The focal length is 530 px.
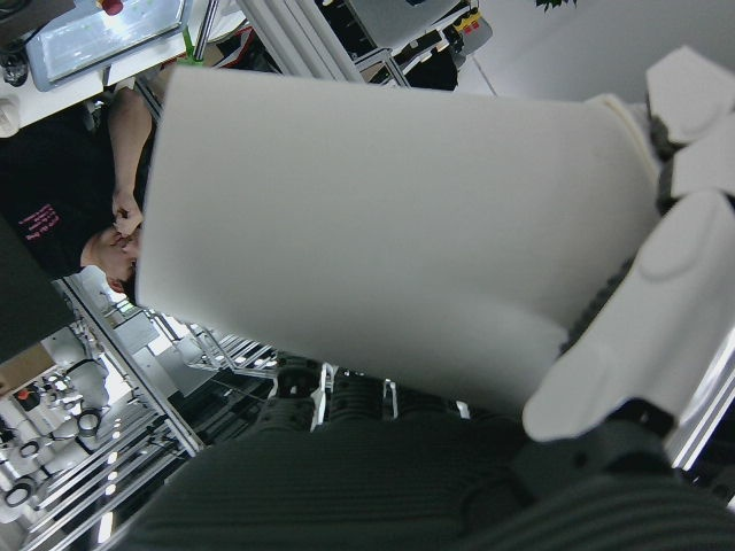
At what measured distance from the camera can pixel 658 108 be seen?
92mm

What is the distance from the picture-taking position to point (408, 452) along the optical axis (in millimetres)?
84

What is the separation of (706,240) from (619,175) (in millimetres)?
28

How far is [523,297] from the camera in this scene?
99 mm

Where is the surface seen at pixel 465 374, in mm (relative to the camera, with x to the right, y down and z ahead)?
(20, 20, 109)

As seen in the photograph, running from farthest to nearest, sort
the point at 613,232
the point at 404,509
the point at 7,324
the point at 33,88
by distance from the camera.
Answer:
the point at 33,88, the point at 7,324, the point at 613,232, the point at 404,509

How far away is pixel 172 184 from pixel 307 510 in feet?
0.227

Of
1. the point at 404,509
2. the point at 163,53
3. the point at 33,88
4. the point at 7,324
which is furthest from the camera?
the point at 163,53

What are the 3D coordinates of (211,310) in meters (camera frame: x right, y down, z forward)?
(-0.034, 0.007, 0.116)

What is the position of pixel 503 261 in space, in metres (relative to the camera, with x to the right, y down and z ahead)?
(0.025, -0.003, 0.098)

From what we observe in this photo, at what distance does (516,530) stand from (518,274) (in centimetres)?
4.8

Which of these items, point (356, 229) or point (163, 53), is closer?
point (356, 229)

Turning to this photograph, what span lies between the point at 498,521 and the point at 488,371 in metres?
0.039

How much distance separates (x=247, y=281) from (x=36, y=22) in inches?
29.15

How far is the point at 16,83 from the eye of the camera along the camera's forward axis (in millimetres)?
863

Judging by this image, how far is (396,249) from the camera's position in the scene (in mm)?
100

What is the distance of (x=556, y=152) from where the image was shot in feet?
0.325

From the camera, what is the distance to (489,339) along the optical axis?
103 mm

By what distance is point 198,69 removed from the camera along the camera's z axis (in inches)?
4.40

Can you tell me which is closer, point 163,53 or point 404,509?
point 404,509

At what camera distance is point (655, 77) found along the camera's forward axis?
95mm

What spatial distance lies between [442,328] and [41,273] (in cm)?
58.1

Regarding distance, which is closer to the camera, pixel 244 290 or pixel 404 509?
pixel 404 509
